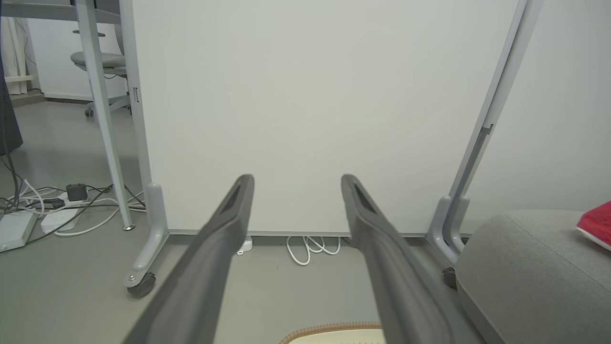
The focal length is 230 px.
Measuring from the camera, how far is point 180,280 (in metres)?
0.06

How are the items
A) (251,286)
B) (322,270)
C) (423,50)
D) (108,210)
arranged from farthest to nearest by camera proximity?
(108,210) → (322,270) → (251,286) → (423,50)

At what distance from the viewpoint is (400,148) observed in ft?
2.34

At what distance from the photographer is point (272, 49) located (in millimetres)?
572

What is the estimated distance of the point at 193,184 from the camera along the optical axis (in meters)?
0.69

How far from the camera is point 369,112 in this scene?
0.66 m

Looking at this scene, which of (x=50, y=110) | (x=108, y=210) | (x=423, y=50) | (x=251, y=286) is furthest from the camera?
(x=50, y=110)

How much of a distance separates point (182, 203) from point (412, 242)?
0.85 m

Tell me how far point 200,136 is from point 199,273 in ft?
2.08

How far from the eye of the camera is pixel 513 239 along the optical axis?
0.49 m

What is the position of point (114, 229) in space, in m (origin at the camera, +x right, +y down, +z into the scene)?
(-0.686, 0.235, 0.827)

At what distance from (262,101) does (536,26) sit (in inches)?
31.16

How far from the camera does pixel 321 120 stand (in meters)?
0.65

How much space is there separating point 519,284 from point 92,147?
6.733 ft

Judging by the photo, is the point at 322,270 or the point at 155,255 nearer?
the point at 155,255

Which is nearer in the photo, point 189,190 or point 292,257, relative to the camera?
point 189,190

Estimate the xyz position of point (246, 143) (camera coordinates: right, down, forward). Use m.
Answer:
(-0.160, -0.058, 0.656)

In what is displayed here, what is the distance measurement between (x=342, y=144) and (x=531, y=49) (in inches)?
23.96

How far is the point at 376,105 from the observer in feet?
2.14

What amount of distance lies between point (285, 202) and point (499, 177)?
0.75 m

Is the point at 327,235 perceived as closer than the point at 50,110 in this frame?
Yes

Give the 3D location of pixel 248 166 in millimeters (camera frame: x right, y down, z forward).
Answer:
(-160, 6, 683)

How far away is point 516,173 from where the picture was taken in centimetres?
80.1
